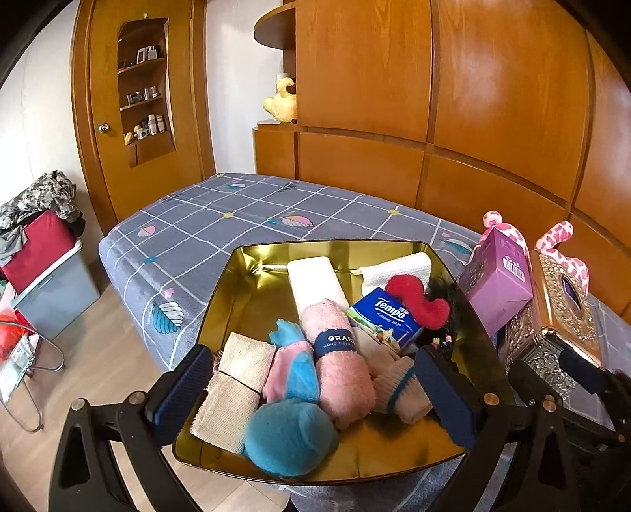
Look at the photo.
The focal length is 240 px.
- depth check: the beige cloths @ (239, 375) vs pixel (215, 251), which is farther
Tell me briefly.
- I'd go with pixel (215, 251).
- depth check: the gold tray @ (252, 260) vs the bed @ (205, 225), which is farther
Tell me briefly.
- I'd go with the bed.
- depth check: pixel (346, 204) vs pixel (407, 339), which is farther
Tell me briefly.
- I'd go with pixel (346, 204).
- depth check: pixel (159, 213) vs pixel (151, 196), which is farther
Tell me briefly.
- I'd go with pixel (151, 196).
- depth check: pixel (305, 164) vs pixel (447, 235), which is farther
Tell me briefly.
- I'd go with pixel (305, 164).
